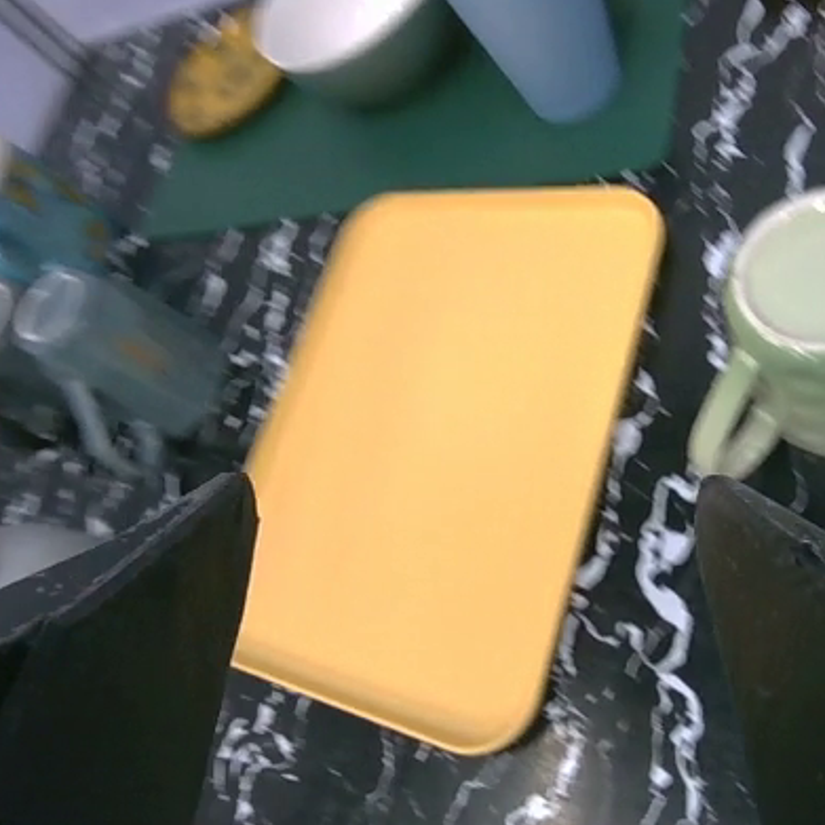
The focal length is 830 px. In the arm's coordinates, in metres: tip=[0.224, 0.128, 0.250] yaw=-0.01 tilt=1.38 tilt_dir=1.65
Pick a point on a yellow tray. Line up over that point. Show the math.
Yellow tray: pixel (425, 463)
Going straight down, the gripper lands at: (737, 678)
Gap right in the image ≈ -0.151 m
Gap up in the image ≈ 0.125 m
Image right, in the arm's axes = (cos(yaw), sin(yaw)) = (cos(-0.01), sin(-0.01)) = (1.000, -0.010)
Image up, in the arm's axes = (-sin(yaw), cos(yaw)) = (0.010, 1.000)
Move = gap right · image right + gap up · image up = -0.151 · (1.000, -0.010) + 0.125 · (0.010, 1.000) = (-0.150, 0.127) m
Goal = tip + move = (0.224, 0.128) + (-0.150, 0.127) = (0.074, 0.255) m
Distance to move = √((-0.150)² + 0.127²) = 0.197 m
Lined up before moving (within 0.02 m)? 0.197 ≥ 0.02, so no
